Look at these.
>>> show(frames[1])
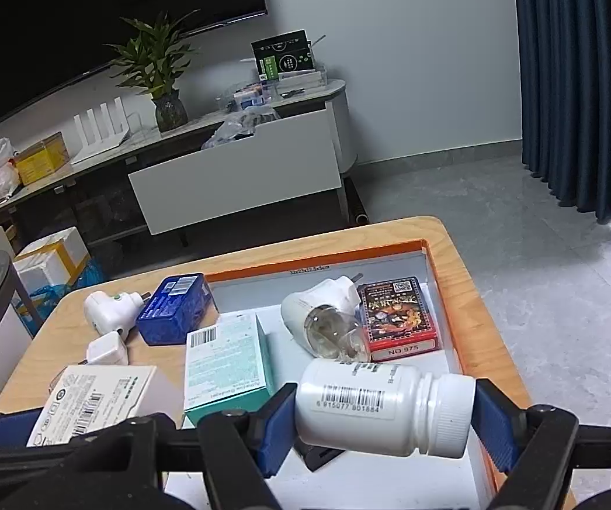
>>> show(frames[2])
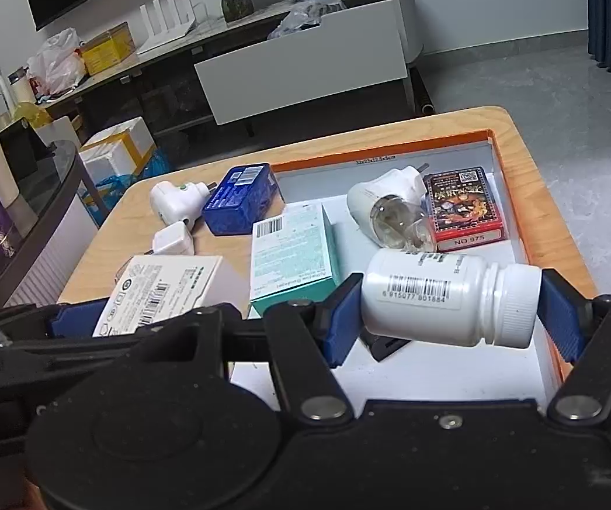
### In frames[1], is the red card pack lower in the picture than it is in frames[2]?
yes

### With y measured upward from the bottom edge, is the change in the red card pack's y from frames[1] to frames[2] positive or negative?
positive

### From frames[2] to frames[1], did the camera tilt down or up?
up

